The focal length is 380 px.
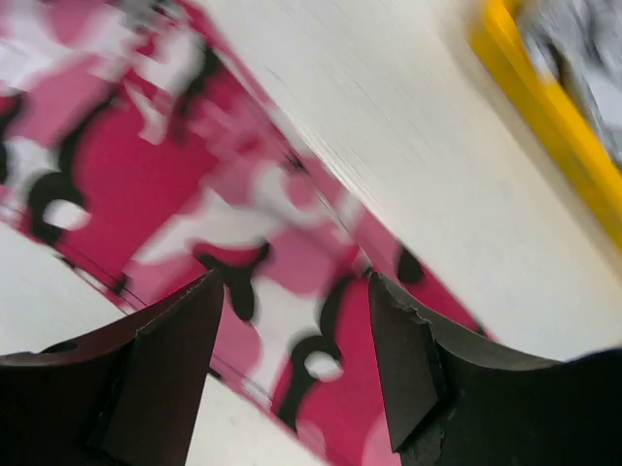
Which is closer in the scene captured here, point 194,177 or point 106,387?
point 106,387

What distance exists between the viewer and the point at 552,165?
0.34 meters

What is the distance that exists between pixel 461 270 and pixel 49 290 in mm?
348

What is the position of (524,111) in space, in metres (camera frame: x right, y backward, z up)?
(0.178, -0.316, 0.107)

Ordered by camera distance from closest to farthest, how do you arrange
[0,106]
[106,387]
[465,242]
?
[106,387], [0,106], [465,242]

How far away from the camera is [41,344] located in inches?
12.21

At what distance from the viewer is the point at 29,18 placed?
0.867 ft

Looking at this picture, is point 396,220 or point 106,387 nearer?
point 106,387

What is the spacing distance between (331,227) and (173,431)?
0.23 metres

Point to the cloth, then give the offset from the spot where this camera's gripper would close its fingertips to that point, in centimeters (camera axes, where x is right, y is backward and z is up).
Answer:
[292, 252], offset (-0.9, -15.4, 0.5)

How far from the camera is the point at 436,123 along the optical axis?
0.32 m

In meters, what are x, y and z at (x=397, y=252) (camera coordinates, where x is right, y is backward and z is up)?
(0.074, -0.327, -0.012)

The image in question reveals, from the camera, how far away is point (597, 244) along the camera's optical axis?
35.1 cm

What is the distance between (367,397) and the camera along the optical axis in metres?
0.32

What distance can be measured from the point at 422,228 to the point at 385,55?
0.480ft

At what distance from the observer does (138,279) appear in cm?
30.0

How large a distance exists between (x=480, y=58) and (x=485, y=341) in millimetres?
303

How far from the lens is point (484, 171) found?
329mm
